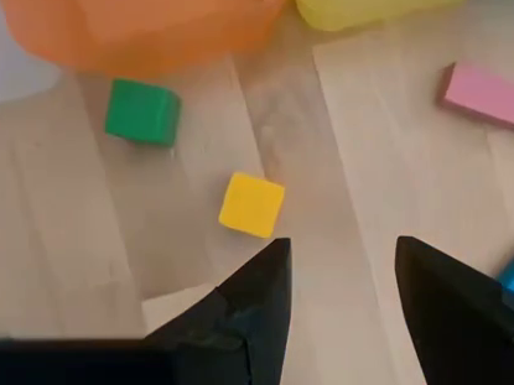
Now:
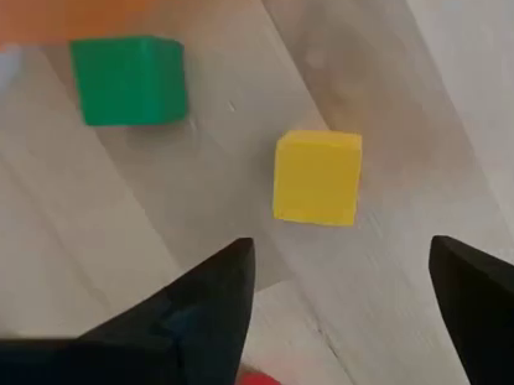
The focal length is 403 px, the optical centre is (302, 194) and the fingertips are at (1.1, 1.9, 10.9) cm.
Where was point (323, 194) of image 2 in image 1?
[255, 213]
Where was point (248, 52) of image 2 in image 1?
[225, 117]
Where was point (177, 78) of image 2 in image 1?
[174, 120]
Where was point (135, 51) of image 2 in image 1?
[158, 95]
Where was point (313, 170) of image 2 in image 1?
[253, 194]
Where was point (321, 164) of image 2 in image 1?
[258, 191]
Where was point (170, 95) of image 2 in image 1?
[167, 129]
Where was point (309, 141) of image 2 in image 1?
[252, 179]
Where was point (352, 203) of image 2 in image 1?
[271, 224]
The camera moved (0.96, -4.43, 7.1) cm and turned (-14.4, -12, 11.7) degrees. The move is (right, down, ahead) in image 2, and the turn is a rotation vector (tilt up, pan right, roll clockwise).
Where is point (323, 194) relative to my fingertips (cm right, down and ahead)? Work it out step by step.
In image 1: (255, 213)
Lens distortion: small
Without the rotation = (255, 213) rotated by (14.4, 12, -11.7) degrees = (334, 112)
Shift in y = 112 - 194 = -82 px
Pixels from centre = 112 - 194 = -82 px
Depth = (focal length * move down - pixels from centre * move ahead) / shift = (403 * (-4.43) - (-82) * 7.1) / (-82) = (-1785.29 - (-582.2)) / (-82) = -1203.09 / (-82) = 14.7 cm
Right of the camera = (x - centre x) * depth / focal length = (323 - 302) * 14.7 / 403 = 0.8 cm
Down from the camera = (y - centre y) * depth / focal length = (194 - 194) * 14.7 / 403 = 0.0 cm
From the fingertips = (right, down, depth) - fingertips = (0.8, 0.0, 14.7) - (1.1, 1.9, 10.9) = (-0.3, -1.9, 3.8) cm
Is that point where the fingertips would close? no
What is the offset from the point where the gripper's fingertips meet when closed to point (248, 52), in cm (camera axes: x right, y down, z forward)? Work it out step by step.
In image 1: (225, 117)
Lens distortion: small
Without the rotation = (225, 117) rotated by (14.4, 12, -11.7) degrees = (282, 18)
Shift in x = 282 - 248 = 34 px
Pixels from centre = 282 - 302 = -20 px
Depth = (focal length * move right - pixels from centre * move ahead) / shift = (403 * 0.96 - (-20) * 7.1) / 34 = (386.88 - (-142)) / 34 = 528.88 / 34 = 15.6 cm
Right of the camera = (x - centre x) * depth / focal length = (248 - 302) * 15.6 / 403 = -2.1 cm
Down from the camera = (y - centre y) * depth / focal length = (52 - 194) * 15.6 / 403 = -5.5 cm
From the fingertips = (right, down, depth) - fingertips = (-2.1, -5.5, 15.6) - (1.1, 1.9, 10.9) = (-3.2, -7.4, 4.7) cm
Is that point where the fingertips would close? no
